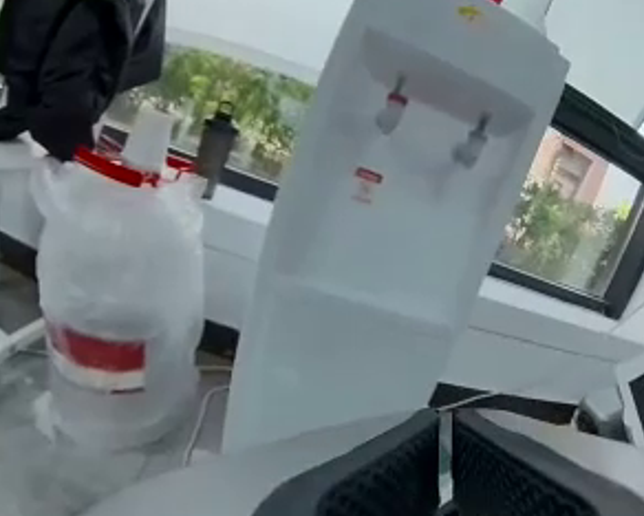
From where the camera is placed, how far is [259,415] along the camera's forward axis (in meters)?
0.53

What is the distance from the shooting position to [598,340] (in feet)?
2.75

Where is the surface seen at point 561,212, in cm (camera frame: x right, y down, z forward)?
(92.9, -18.2, 107.6)

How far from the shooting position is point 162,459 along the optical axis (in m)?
0.59

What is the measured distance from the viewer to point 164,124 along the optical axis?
514mm

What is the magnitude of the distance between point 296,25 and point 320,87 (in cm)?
79.5

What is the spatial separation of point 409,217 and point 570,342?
2.796 ft

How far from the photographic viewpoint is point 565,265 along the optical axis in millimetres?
1146

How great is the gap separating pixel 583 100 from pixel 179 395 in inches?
57.80

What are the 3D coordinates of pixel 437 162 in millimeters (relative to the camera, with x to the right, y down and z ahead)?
(143, -125, 400)

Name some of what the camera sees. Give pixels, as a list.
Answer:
- water cooler [398,192]
- spare water jug [115,281]

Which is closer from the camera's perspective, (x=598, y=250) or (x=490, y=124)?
(x=490, y=124)

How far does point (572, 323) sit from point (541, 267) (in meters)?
0.39

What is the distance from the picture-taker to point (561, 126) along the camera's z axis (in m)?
0.94

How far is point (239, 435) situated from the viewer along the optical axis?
0.55 m

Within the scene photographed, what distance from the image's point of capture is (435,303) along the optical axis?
45.9 centimetres

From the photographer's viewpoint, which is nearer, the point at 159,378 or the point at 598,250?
the point at 159,378

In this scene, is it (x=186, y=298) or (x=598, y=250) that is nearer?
(x=186, y=298)
